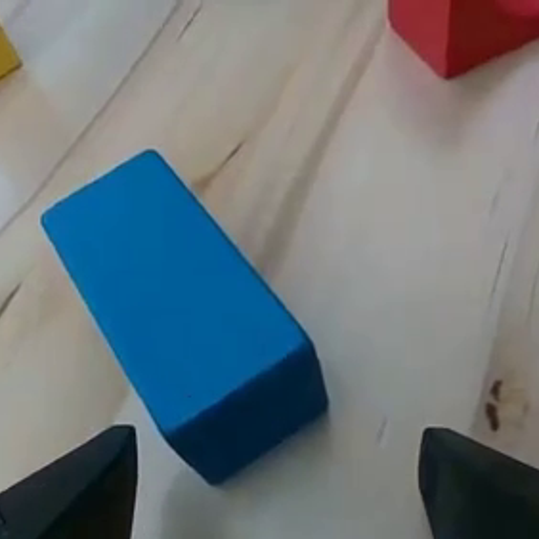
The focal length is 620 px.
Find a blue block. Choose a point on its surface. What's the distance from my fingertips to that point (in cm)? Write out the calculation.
Where the fingertips would meet: at (284, 458), depth ~ 11.0 cm
Blue block: at (186, 316), depth ~ 10.9 cm
Forward = object depth - fingertip depth = 10.9 - 11.0 = -0.1 cm
Right of the fingertips ~ -1.7 cm
Down from the fingertips ~ -2.5 cm
Straight-line distance = sqrt(forward**2 + right**2 + down**2) = sqrt((-0.1)**2 + (-1.7)**2 + (-2.5)**2) = 3.0 cm
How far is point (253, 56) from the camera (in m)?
0.18
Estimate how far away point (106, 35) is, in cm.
20.6
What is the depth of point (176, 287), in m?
0.11
